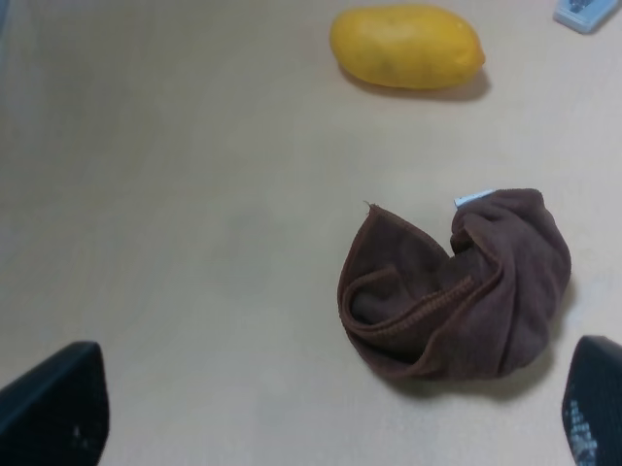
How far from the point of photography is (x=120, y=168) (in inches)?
17.55

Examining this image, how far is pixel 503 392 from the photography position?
1.151 ft

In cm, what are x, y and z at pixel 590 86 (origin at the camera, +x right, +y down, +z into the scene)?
(22.3, -11.4, 47.6)

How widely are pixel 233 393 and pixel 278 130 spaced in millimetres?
206

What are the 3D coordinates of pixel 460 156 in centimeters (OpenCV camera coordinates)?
(11.2, -5.5, 44.4)

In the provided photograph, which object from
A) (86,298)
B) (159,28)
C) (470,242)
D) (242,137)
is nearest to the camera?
(470,242)

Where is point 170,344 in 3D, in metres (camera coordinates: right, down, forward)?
(-0.087, 0.072, 0.372)

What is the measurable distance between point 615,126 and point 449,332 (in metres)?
0.252

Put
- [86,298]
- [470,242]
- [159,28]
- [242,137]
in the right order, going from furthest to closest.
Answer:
[159,28] > [242,137] > [86,298] > [470,242]

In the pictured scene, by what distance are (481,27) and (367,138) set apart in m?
0.159

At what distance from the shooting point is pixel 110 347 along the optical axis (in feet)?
1.221

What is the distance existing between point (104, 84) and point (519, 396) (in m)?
0.391

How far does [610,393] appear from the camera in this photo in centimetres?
9.5

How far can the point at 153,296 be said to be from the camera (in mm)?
389

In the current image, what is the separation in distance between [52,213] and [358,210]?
21.9 centimetres

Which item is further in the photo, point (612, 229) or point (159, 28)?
point (159, 28)

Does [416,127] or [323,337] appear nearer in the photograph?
[323,337]

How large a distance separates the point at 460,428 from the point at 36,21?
1.605 feet

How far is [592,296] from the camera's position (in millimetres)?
383

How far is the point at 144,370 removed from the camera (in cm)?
36.4

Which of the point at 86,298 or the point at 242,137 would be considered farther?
the point at 242,137

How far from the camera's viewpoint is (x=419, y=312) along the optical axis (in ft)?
1.063

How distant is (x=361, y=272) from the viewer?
0.377m
